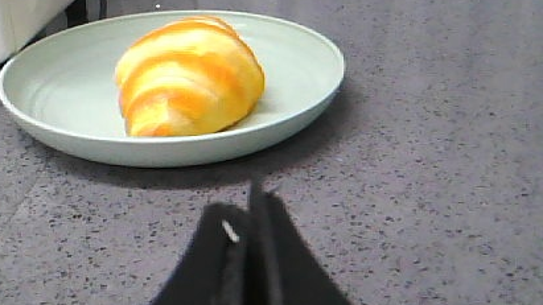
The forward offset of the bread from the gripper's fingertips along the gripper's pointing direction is 21 cm.
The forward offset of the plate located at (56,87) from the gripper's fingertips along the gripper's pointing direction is 27 cm.
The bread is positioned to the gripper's left.
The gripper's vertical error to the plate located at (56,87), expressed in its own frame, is 8 cm down.
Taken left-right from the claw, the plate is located 11 cm left.
